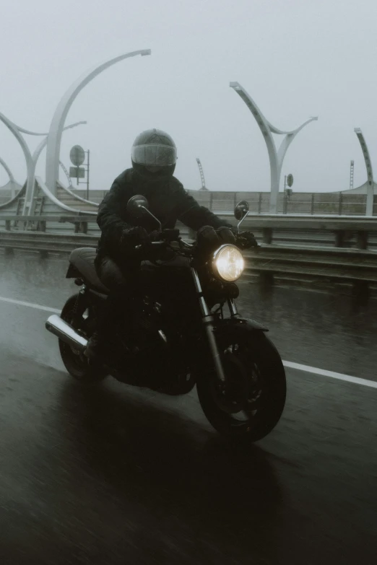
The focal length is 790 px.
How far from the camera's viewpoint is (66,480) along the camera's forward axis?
12.5 feet

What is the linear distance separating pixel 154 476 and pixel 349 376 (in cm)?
275

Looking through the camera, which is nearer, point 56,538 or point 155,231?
point 56,538

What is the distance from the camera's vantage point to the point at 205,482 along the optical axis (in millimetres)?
3742

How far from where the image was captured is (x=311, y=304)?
1059 cm

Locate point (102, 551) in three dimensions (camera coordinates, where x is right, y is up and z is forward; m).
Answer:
(-0.33, -1.03, 3.03)

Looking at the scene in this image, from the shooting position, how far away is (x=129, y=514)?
338cm

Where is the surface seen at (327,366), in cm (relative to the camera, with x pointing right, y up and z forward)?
(115, -69, 657)

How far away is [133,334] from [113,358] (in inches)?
9.8

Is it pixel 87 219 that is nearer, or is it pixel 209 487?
pixel 209 487

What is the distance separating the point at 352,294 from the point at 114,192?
7146mm

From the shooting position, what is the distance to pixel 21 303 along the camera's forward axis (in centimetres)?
1028

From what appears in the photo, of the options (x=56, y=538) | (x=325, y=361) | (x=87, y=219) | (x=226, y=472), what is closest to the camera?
(x=56, y=538)

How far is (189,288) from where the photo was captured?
4465mm

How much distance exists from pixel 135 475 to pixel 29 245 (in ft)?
57.8

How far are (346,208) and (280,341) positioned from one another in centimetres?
3608

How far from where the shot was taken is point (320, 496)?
3578mm

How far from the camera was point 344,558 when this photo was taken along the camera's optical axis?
296 centimetres

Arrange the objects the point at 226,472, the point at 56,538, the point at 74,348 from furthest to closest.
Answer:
the point at 74,348 → the point at 226,472 → the point at 56,538

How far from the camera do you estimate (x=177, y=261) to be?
14.9ft

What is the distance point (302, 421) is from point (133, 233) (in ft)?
5.20

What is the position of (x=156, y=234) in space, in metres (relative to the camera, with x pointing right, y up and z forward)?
(-0.17, 0.25, 4.19)

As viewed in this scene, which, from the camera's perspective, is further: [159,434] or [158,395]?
[158,395]
